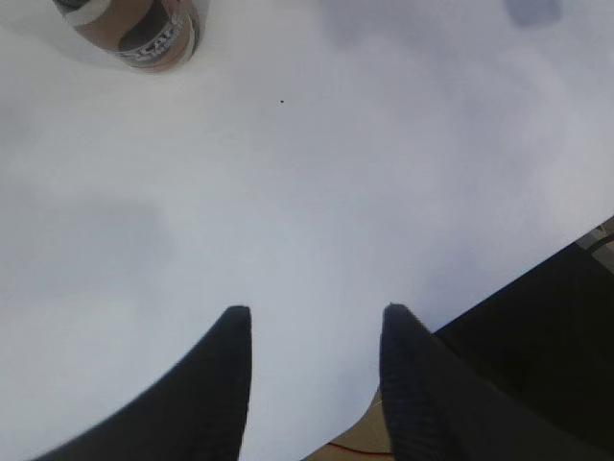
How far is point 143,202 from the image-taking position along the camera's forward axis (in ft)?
1.069

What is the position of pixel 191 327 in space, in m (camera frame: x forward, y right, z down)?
(0.335, -0.082, 0.080)

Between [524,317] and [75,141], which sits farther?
[524,317]

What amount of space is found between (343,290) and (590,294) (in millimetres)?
400

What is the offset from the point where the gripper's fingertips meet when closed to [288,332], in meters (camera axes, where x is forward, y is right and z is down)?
(0.215, -0.016, 0.052)

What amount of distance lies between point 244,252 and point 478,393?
261 mm

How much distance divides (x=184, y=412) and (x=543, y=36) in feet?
1.094

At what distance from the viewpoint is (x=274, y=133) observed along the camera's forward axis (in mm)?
321

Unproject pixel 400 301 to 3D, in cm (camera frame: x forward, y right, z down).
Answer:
(33.3, 6.5, 6.1)

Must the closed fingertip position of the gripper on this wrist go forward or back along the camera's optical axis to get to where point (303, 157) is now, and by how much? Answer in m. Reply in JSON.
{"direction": "forward", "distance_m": 0.202}

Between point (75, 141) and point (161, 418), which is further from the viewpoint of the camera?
point (75, 141)

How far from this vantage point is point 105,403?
0.340 m

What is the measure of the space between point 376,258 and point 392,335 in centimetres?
22.9

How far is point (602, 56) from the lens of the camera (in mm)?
316

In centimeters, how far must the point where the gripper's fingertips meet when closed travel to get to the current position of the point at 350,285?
21.4

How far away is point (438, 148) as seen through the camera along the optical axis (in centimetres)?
32.2

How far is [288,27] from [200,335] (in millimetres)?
220

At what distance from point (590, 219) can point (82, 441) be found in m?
0.347

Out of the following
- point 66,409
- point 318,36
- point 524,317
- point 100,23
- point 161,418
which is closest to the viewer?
point 161,418

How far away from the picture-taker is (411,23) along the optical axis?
31.4 centimetres

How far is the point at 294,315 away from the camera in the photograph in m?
0.334

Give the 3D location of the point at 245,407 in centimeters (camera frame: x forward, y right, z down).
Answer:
(11.2, -1.5, 4.6)

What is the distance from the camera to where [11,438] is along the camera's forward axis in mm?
343

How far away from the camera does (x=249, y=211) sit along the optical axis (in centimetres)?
32.7

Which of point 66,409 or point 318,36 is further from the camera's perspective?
point 66,409

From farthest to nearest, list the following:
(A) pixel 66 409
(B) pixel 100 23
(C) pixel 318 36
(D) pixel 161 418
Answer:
(A) pixel 66 409 > (C) pixel 318 36 > (B) pixel 100 23 > (D) pixel 161 418

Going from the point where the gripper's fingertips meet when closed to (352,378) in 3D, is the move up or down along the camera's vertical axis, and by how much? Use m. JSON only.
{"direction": "down", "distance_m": 0.086}
